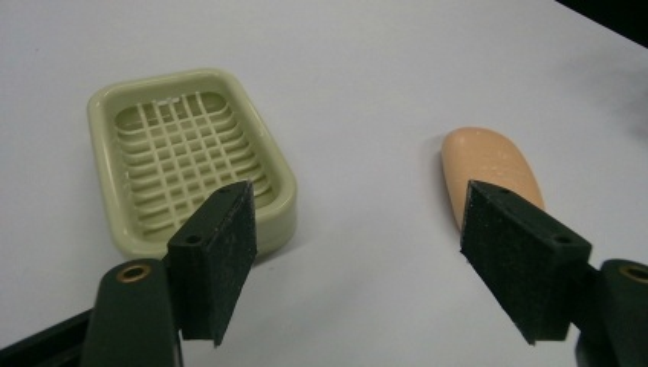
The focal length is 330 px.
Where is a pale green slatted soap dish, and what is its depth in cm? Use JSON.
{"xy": [182, 141], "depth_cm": 19.3}
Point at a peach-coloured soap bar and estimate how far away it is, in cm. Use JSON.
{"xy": [482, 156], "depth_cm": 20.7}
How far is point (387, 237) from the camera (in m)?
0.190
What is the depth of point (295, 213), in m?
0.172
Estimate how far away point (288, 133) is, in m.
0.231
